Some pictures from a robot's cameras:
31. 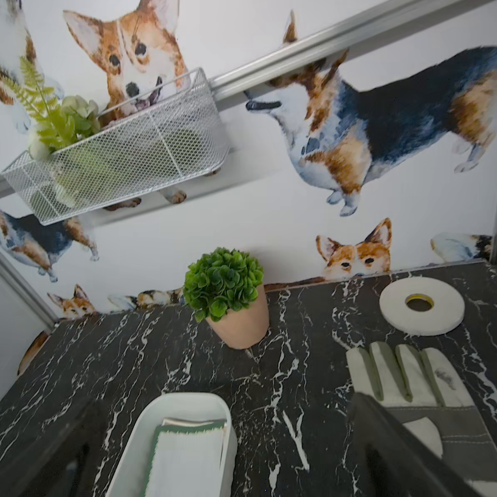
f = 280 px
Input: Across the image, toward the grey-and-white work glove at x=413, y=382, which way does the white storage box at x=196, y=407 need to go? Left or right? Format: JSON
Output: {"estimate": "right"}
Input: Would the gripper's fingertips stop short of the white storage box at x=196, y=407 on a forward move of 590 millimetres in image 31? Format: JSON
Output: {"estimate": false}
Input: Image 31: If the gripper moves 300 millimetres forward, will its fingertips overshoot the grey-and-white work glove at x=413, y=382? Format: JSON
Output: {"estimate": true}
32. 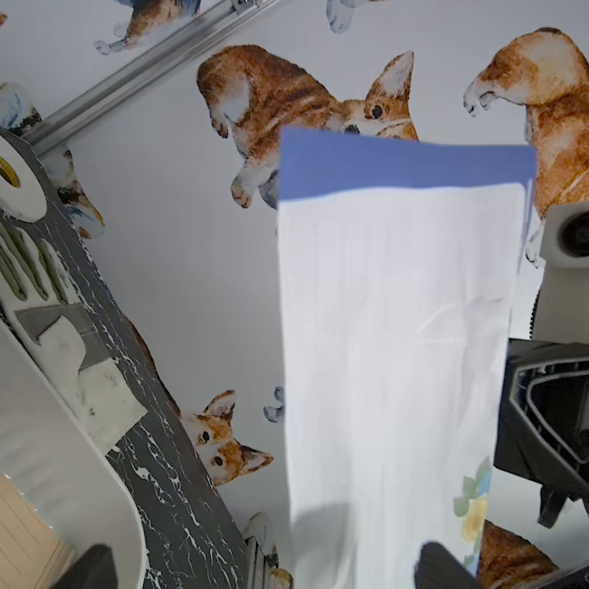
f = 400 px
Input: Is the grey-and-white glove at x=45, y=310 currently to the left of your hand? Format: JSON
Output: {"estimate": true}
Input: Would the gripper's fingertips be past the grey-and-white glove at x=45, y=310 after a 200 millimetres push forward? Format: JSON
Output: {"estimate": false}
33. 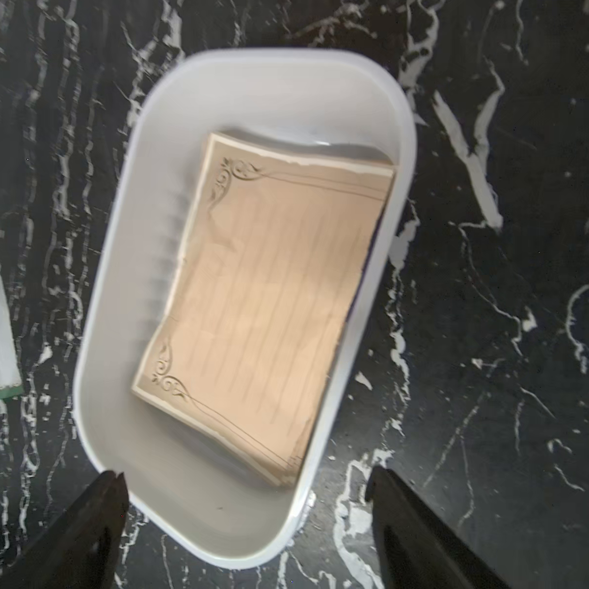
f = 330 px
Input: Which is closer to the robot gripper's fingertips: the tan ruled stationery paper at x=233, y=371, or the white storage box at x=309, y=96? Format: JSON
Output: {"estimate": "tan ruled stationery paper"}
